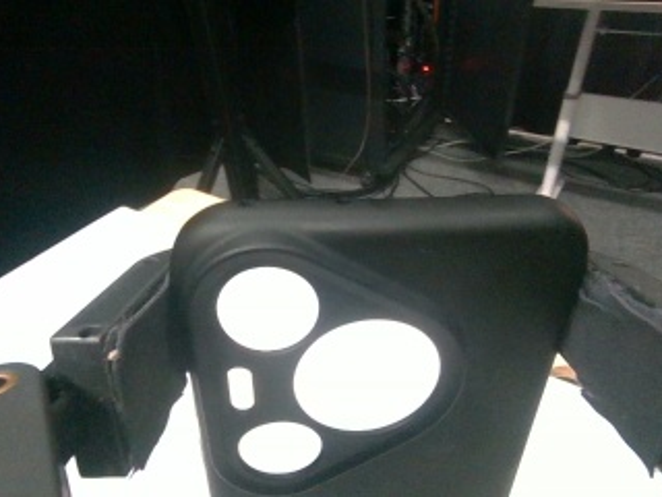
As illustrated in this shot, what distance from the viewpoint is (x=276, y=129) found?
5.021 ft

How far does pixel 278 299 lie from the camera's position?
0.08 m

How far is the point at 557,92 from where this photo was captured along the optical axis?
1.75m

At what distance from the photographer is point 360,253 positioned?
76mm

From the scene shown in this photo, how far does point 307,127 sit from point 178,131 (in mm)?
418

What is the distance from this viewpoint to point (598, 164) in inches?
71.20

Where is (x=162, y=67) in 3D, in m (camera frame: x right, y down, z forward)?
(-0.502, -0.539, 1.330)

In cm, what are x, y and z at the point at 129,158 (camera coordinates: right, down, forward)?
(-59.2, -26.4, 131.4)

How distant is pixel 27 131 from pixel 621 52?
66.24 inches

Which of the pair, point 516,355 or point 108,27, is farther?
point 108,27

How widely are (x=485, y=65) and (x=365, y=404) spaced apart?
5.690ft

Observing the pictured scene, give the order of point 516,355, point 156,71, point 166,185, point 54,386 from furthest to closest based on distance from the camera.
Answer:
point 166,185
point 156,71
point 516,355
point 54,386

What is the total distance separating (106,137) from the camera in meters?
1.23

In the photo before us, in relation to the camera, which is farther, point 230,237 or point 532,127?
point 532,127

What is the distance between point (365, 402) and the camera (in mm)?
86

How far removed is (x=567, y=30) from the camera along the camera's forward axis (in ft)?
5.25

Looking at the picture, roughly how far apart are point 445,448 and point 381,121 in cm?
152.3
